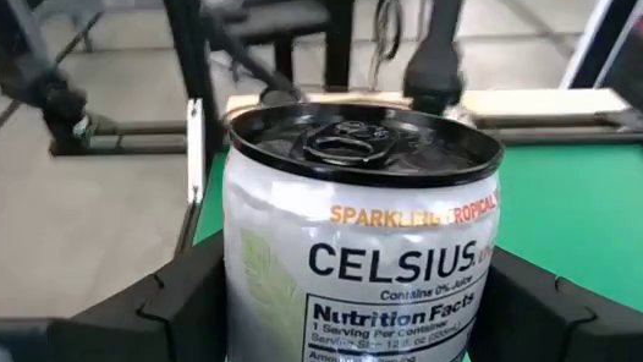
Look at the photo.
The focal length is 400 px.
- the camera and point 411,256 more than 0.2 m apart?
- No
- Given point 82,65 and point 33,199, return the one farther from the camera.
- That would be point 82,65.
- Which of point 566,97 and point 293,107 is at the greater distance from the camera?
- That would be point 566,97.
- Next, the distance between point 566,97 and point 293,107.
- About 0.860 m.
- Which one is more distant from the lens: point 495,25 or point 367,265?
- Point 495,25 is farther.
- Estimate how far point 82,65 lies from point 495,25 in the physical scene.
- Estimated: 3.154 m.
